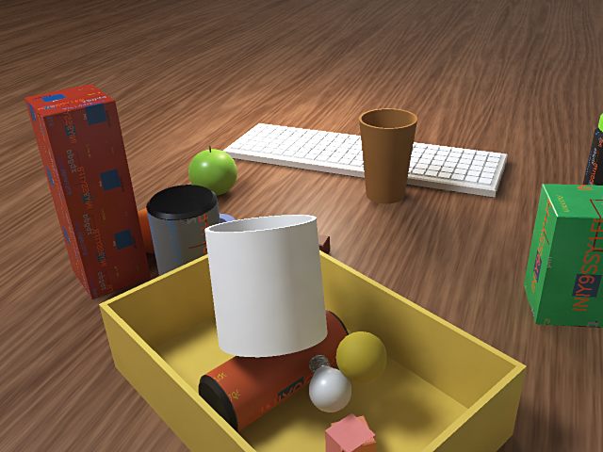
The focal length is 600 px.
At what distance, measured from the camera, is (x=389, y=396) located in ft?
1.71

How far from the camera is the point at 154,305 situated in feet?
1.87

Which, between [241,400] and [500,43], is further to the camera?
[500,43]

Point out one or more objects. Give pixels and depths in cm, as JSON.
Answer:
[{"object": "ball", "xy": [361, 357], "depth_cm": 45.1}, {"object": "bulb", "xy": [328, 386], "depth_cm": 46.0}, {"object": "box", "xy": [90, 186], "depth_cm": 61.0}, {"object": "mug", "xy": [267, 284], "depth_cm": 44.4}]

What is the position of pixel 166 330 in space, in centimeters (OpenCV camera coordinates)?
(-13.3, 10.3, 59.0)

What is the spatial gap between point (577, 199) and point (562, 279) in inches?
3.03

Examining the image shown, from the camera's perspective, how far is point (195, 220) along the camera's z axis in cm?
60.4

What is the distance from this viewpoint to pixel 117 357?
1.812ft

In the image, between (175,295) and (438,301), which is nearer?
(175,295)

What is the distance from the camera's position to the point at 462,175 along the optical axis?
86.0 centimetres

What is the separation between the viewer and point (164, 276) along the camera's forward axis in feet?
1.86

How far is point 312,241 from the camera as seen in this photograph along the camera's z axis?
0.46m

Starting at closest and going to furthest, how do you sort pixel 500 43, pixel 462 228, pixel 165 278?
pixel 165 278
pixel 462 228
pixel 500 43

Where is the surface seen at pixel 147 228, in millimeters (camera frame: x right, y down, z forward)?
(-182, 3, 708)

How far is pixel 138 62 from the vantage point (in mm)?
1533

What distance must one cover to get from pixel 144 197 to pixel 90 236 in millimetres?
250

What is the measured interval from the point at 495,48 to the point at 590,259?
43.37 inches

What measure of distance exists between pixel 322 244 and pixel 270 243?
26.7 centimetres
